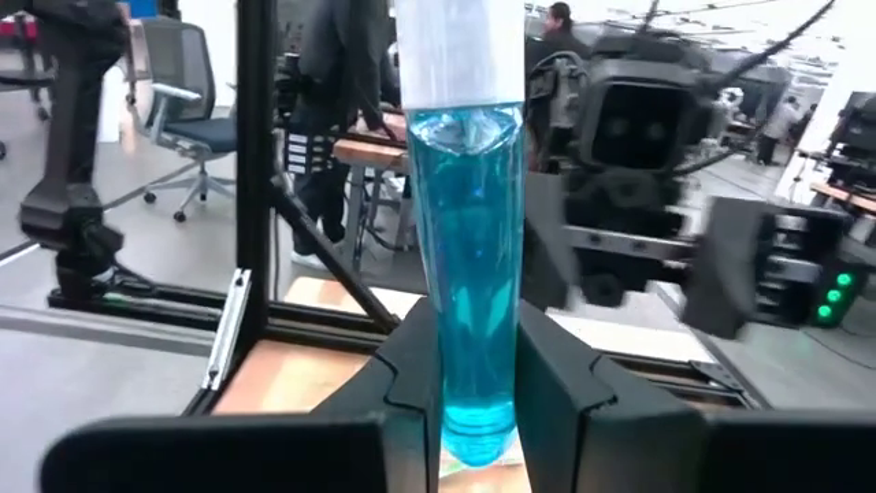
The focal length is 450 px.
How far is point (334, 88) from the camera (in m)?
1.900
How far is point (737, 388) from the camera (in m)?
0.677
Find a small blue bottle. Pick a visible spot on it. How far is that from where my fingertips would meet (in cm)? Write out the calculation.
Where the fingertips would meet: at (479, 319), depth: about 10.9 cm
Small blue bottle: at (460, 34), depth: about 7.1 cm
Forward = object depth - fingertip depth = 7.1 - 10.9 = -3.8 cm
Right of the fingertips: about -0.7 cm
Down from the fingertips: about -5.2 cm
Distance = sqrt(forward^2 + right^2 + down^2) = sqrt((-3.8)^2 + (-0.7)^2 + (-5.2)^2) = 6.5 cm
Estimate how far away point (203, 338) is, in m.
0.639
